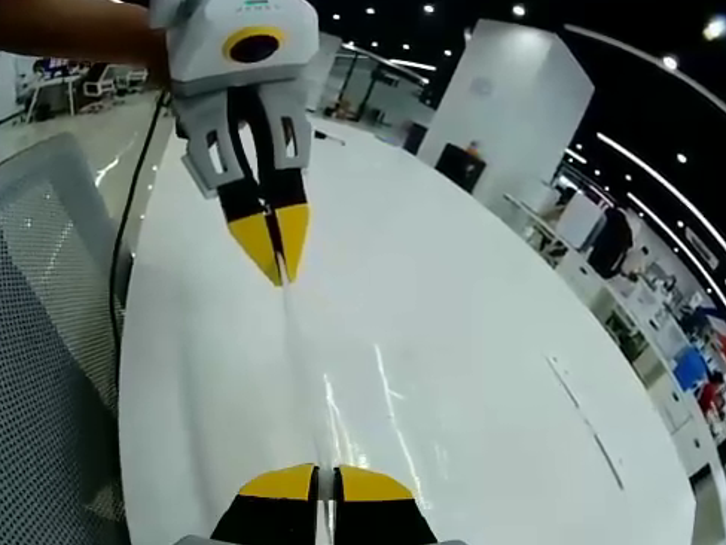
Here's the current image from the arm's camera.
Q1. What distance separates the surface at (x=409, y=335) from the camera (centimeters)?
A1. 36.8cm.

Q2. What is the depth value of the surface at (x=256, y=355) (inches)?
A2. 10.1in.

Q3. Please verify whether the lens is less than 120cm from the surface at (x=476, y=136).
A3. Nope.

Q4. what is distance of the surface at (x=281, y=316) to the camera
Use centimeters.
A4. 30.7cm.

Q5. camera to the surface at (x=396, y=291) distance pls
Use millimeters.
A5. 435mm.

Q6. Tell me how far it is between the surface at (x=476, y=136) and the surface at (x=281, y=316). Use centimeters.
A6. 238.9cm.

